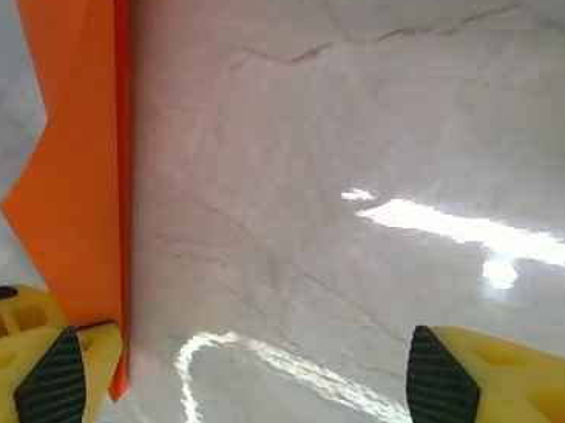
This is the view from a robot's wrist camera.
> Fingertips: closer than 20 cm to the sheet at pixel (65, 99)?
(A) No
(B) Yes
(B) Yes
